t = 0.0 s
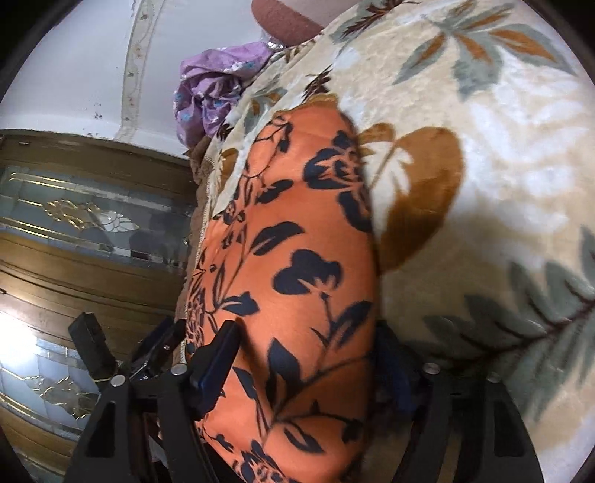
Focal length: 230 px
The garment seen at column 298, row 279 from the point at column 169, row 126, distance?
119.3 centimeters
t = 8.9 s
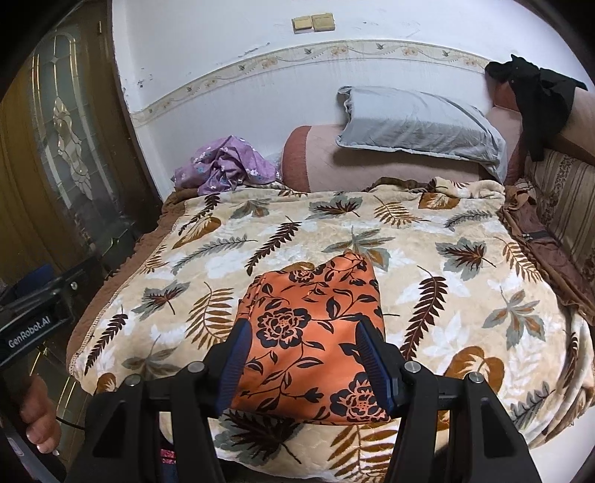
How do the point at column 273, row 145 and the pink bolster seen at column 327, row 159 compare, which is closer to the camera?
the pink bolster seen at column 327, row 159
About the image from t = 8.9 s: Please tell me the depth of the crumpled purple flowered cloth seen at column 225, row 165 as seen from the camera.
72.4 centimeters
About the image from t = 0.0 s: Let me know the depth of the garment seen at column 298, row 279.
10.4 centimeters
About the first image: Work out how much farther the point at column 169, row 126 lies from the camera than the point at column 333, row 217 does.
73.5 centimeters
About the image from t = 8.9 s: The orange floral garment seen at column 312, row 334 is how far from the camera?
29.7 centimeters
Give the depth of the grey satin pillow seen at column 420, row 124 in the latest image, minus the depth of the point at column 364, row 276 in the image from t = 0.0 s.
41.2 centimeters
